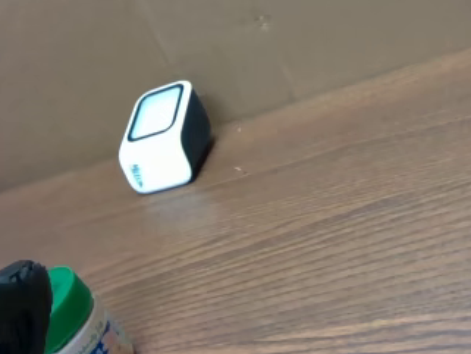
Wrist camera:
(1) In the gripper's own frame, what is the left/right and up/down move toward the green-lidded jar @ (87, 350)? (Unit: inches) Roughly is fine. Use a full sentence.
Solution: The in-plane displacement from the gripper axis to the green-lidded jar @ (87, 350) amounts to 5 in to the left and 8 in down.
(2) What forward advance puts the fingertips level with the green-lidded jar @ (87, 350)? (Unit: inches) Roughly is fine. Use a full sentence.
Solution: The approach-axis offset between the TCP and the green-lidded jar @ (87, 350) is 6 in.
